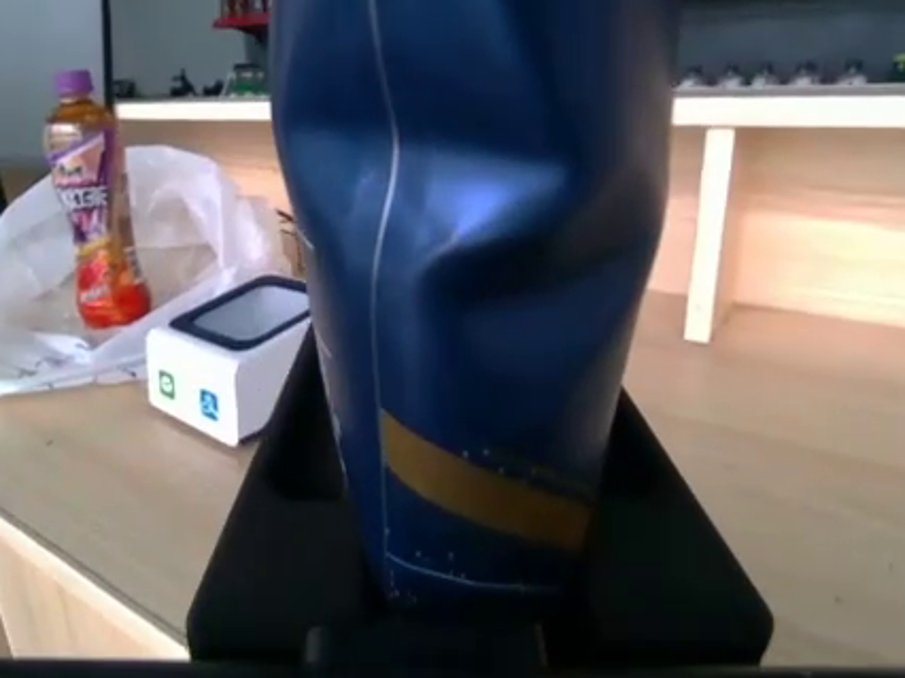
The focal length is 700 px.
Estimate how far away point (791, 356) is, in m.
0.466
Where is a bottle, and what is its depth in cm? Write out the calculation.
Location: (81, 143)
Endpoints: (63, 204), (125, 191)
Apparent span = √((125 − 63)² + (204 − 191)²) = 63 px
True span ≈ 5.2 cm
Depth = focal length × true span ÷ apparent span = 700 × 5.2 ÷ 63 = 57.8 cm
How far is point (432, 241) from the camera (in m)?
0.051
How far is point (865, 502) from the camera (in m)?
0.330
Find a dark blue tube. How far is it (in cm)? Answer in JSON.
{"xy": [472, 47], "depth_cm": 4.5}
